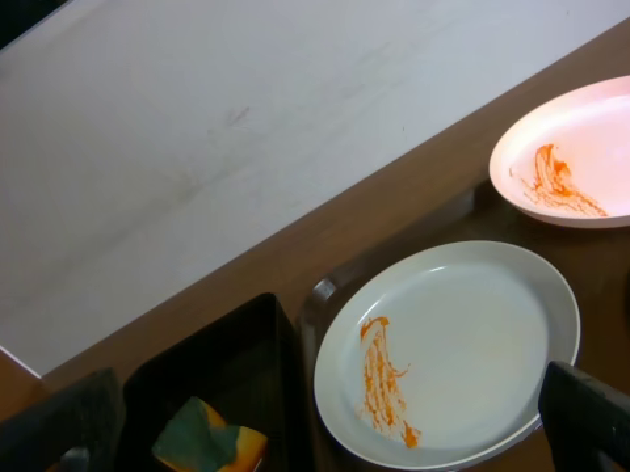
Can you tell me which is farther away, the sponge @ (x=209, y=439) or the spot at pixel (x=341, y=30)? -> That's the spot at pixel (x=341, y=30).
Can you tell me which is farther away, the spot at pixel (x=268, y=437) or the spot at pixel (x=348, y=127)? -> That's the spot at pixel (x=348, y=127).
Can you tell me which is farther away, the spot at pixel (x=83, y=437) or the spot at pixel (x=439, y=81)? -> That's the spot at pixel (x=439, y=81).
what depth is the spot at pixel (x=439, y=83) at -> The depth is 57.3 cm.
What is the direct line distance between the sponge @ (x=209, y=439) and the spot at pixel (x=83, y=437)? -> They're about 26.9 cm apart.
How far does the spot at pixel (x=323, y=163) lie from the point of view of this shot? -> That's 60.3 cm.
